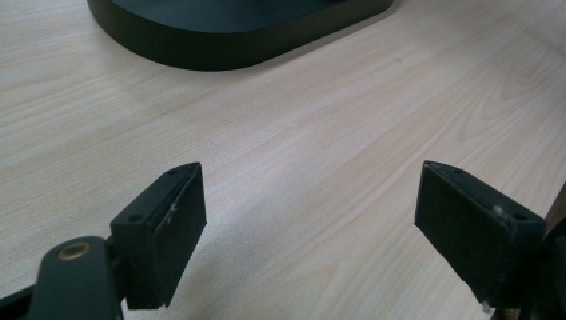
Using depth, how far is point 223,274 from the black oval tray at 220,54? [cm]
12 centimetres
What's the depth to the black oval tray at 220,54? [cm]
17 centimetres
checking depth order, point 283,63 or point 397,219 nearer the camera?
point 397,219
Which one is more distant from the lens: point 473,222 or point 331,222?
point 331,222
